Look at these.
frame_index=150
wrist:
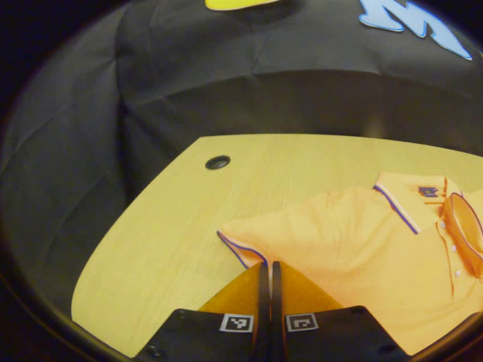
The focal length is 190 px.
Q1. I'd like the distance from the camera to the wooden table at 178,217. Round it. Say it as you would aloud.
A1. Twenty-seven centimetres

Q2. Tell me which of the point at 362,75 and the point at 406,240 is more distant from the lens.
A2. The point at 362,75

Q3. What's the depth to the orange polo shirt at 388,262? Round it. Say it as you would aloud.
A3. Thirteen centimetres

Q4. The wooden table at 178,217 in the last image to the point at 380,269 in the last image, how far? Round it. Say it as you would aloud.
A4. Twenty-nine centimetres

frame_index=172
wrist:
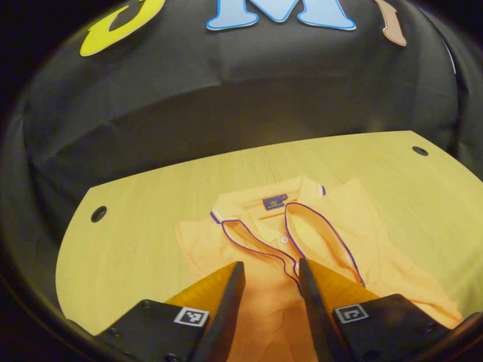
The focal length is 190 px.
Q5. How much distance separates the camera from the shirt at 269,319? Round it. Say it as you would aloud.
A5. Thirteen centimetres

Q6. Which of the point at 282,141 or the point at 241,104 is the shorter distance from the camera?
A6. The point at 241,104

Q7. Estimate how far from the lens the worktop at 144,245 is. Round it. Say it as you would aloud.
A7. Twenty-five centimetres

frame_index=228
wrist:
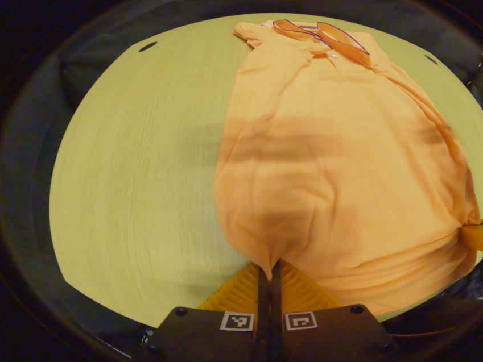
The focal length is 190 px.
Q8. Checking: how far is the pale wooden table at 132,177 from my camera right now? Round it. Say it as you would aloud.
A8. Nineteen centimetres

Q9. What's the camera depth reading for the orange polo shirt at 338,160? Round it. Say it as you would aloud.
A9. Fifteen centimetres

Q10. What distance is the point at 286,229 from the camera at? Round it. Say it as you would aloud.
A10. Fourteen centimetres

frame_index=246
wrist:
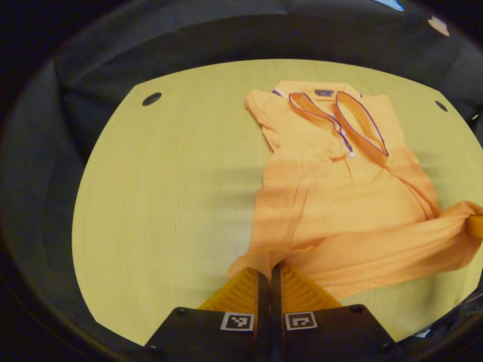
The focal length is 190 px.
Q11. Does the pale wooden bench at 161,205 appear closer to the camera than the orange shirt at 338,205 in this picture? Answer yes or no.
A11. No

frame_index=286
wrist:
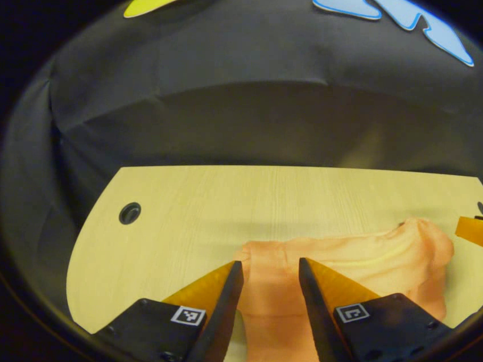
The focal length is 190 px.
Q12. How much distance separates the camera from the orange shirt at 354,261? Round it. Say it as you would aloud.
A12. Nineteen centimetres

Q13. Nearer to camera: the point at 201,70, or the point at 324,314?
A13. The point at 324,314

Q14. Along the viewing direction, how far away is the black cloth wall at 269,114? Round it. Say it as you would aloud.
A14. Thirty centimetres

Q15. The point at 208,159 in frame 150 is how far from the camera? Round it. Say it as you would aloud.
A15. Forty-one centimetres

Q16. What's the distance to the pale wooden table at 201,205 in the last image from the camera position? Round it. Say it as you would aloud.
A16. Thirty-two centimetres

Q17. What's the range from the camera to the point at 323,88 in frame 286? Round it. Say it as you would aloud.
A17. Twenty-four centimetres

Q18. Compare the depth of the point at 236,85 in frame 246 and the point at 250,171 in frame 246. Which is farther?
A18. The point at 236,85 in frame 246

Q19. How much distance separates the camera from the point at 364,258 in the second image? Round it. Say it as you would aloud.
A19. Fifteen centimetres

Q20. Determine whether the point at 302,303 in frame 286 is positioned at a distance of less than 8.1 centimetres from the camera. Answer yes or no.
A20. No

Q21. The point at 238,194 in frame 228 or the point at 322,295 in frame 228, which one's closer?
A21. The point at 322,295 in frame 228

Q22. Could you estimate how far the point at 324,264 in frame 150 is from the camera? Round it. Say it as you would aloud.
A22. Fifteen centimetres

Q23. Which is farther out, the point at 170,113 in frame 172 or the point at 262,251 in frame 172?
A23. The point at 170,113 in frame 172

